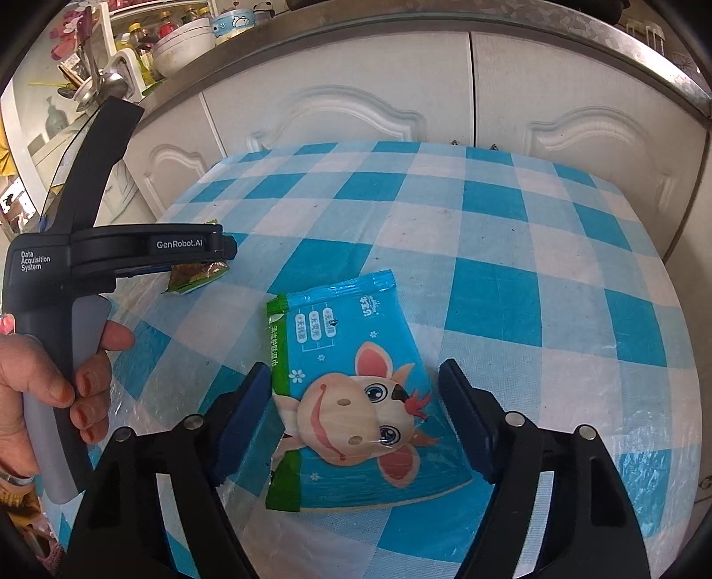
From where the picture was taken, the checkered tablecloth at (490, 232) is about 18.1 cm away.
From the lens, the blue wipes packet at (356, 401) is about 10.7 cm away.
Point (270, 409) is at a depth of 12.4 cm.
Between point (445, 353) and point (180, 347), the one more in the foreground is point (445, 353).
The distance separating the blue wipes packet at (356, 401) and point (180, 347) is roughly 13.1 cm.
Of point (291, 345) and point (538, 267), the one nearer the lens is point (291, 345).
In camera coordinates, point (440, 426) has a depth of 9.4 cm.
